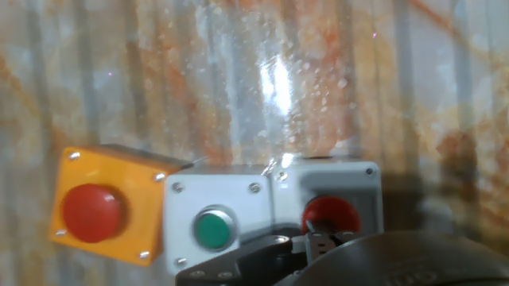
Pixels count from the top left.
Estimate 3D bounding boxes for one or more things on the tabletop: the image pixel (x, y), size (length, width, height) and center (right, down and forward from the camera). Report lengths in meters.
1. yellow emergency stop box: [108, 200], [0.082, 0.074, 0.088], [-0.102, 0.044, 0.281] m

